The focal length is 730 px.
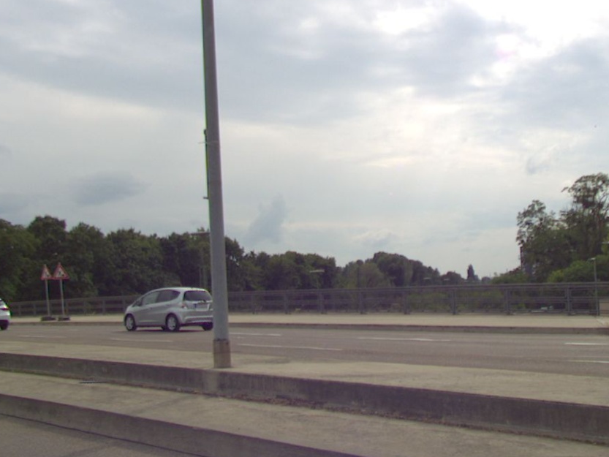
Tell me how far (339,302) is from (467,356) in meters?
17.5

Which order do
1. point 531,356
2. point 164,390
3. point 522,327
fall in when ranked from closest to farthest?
point 164,390 < point 531,356 < point 522,327

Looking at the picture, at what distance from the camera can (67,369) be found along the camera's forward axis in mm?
11351

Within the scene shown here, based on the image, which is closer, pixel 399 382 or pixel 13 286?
pixel 399 382

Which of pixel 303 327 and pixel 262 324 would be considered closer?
pixel 303 327

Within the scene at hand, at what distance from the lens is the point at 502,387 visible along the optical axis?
6.48 meters

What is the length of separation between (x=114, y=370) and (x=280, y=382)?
3446 millimetres

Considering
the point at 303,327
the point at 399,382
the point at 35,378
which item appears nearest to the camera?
the point at 399,382

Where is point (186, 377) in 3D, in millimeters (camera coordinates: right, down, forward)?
(-1492, 1841, 9221)

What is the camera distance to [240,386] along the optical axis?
27.9 feet

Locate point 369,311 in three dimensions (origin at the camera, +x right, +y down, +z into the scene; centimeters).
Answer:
(264, 326, 2911)

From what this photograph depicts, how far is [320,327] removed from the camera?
24.8m

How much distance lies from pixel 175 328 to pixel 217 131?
1625 centimetres

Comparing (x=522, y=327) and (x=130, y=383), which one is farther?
(x=522, y=327)

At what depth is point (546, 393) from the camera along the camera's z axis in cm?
606

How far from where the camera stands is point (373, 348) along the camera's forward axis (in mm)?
15562

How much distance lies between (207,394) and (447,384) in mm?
3189

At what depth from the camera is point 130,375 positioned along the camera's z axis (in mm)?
10085

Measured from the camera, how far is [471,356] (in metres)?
12.7

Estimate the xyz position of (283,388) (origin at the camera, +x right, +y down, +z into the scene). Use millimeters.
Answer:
(-229, 1717, 7946)

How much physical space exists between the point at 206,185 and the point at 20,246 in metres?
76.8

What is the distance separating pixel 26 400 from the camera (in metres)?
9.28

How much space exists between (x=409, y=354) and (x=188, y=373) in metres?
5.84
